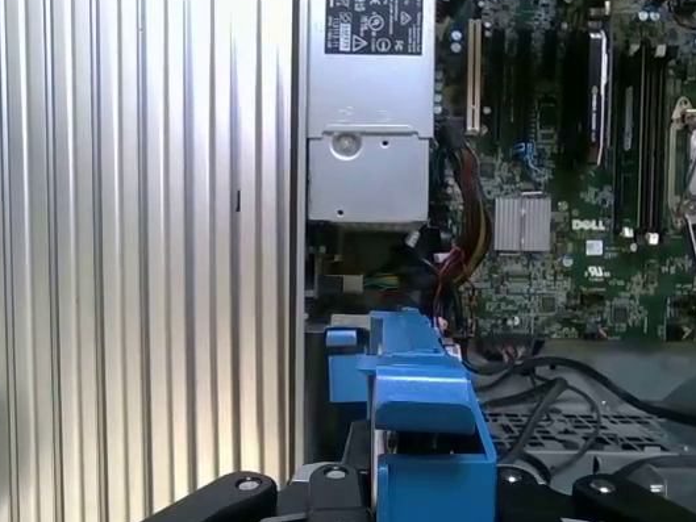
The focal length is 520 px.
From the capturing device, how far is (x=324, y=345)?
11.45 inches

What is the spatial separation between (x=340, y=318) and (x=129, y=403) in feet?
0.821

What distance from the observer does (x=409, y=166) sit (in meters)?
0.275

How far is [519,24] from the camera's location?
1.352 feet

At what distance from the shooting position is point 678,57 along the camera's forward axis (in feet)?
1.326

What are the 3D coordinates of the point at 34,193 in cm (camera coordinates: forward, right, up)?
(43.9, -25.9, 5.5)

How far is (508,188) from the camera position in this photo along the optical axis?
0.414 meters

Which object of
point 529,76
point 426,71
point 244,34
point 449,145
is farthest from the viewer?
point 244,34

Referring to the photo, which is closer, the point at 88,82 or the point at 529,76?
the point at 529,76

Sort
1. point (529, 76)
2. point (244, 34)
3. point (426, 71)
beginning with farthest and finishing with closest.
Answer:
1. point (244, 34)
2. point (529, 76)
3. point (426, 71)

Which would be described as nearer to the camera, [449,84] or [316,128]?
[316,128]

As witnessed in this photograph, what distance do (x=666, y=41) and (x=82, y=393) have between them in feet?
1.812

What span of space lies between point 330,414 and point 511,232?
0.210 m

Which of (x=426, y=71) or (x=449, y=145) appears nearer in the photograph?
(x=426, y=71)

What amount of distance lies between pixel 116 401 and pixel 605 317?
41.1 centimetres

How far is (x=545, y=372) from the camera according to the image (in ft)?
1.394

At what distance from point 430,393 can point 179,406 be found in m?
0.385

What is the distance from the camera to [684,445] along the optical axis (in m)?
0.342

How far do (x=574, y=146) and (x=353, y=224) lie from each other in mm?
192

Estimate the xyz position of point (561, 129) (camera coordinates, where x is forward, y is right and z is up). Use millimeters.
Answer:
(406, 167, 103)

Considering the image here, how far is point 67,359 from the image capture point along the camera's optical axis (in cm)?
43.8

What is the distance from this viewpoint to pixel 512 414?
0.414 metres

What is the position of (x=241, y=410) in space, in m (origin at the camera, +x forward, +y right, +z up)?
(0.435, -0.089, -0.126)
